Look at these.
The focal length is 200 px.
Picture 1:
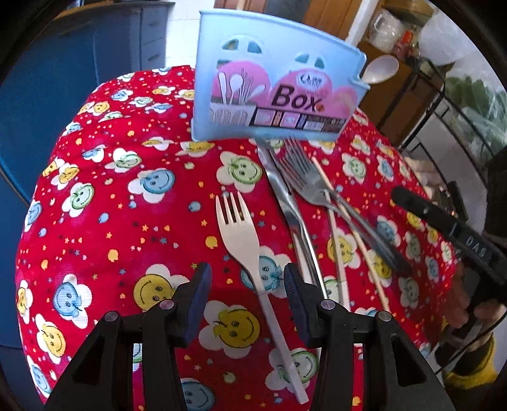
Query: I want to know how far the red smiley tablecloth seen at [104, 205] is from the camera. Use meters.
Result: The camera is 0.125 meters from the red smiley tablecloth seen at [104, 205].
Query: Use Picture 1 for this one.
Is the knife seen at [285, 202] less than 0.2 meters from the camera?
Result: Yes
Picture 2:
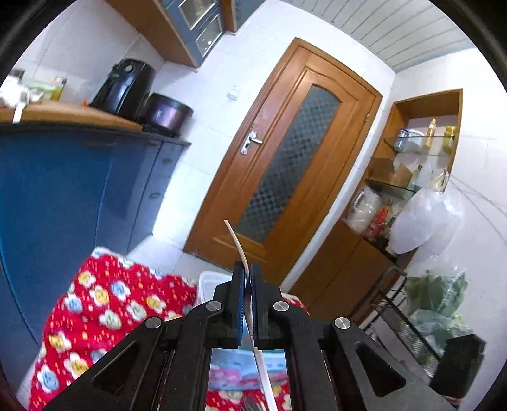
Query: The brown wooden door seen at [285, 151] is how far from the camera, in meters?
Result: 1.304 meters from the camera.
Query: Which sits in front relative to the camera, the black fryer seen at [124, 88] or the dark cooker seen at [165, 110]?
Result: The black fryer is closer.
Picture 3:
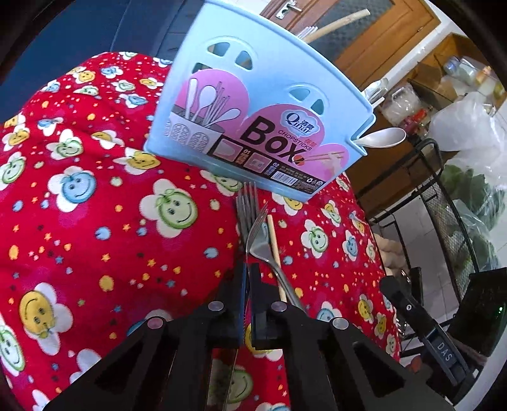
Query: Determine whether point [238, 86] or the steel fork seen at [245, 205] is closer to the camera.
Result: Point [238, 86] sits closer.
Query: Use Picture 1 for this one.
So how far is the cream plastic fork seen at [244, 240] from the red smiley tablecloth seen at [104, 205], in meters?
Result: Roughly 0.115 meters in a straight line.
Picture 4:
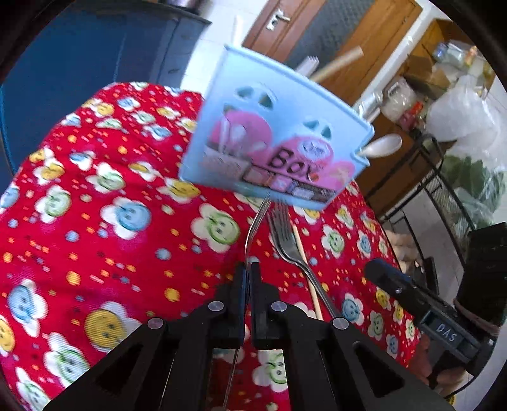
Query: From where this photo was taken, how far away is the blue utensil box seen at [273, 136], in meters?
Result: 0.152 meters from the camera.
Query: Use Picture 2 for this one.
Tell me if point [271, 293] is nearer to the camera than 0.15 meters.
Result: Yes
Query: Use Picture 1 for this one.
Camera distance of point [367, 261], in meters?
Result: 0.152 meters.
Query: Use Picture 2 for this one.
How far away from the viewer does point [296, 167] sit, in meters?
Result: That's 1.340 meters.
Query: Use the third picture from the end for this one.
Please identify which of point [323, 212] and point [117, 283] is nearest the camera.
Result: Pretty sure it's point [117, 283].
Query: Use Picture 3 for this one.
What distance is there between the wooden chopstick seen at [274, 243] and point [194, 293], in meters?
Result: The distance is about 0.082 meters.
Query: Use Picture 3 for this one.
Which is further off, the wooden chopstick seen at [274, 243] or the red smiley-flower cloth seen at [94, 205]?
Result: It would be the wooden chopstick.
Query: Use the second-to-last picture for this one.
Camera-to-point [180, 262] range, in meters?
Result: Maybe 0.116 meters.
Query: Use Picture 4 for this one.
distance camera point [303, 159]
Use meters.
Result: It's 0.172 meters away.
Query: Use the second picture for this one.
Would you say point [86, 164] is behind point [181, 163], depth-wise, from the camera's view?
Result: No
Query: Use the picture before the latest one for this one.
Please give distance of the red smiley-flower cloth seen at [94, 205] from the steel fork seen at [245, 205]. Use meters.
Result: Approximately 0.114 meters.
